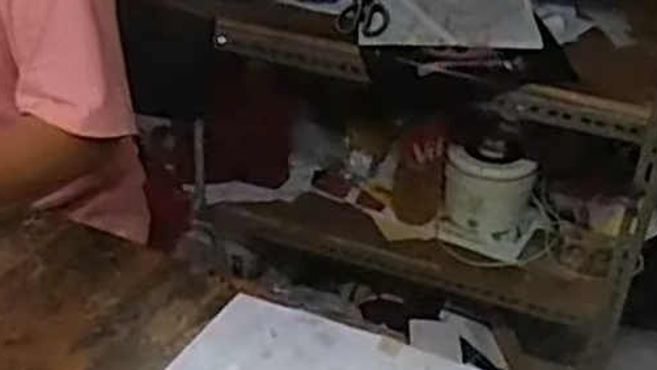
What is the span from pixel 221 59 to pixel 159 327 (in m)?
0.987

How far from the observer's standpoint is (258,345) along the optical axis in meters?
0.826

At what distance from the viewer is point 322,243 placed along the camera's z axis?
1783mm

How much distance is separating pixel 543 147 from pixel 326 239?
20.95 inches

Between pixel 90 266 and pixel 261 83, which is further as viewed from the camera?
pixel 261 83

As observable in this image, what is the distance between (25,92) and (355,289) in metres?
1.073

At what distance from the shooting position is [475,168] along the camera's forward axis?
5.689ft

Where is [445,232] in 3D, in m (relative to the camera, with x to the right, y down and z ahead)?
(0.224, 0.090, 1.759)

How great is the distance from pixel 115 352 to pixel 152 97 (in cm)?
95.1

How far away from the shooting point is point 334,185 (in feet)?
6.407

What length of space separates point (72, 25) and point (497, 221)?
103.5cm

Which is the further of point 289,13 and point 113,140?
point 289,13

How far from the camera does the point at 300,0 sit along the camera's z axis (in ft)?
5.687

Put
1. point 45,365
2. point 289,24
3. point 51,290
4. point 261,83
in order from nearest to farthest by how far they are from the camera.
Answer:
point 45,365, point 51,290, point 289,24, point 261,83

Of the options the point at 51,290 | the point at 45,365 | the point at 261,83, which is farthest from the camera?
the point at 261,83

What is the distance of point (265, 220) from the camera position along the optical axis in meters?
1.827

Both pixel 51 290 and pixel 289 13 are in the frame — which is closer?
pixel 51 290

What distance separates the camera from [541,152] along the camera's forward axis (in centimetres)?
196.8

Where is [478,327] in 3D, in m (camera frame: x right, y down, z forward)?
(0.301, 0.287, 1.839)

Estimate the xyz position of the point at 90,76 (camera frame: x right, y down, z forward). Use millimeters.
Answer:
(-235, -107, 914)

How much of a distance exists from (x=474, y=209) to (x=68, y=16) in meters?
1.012

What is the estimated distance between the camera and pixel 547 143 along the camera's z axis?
1.949 meters

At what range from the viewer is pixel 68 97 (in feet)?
3.013
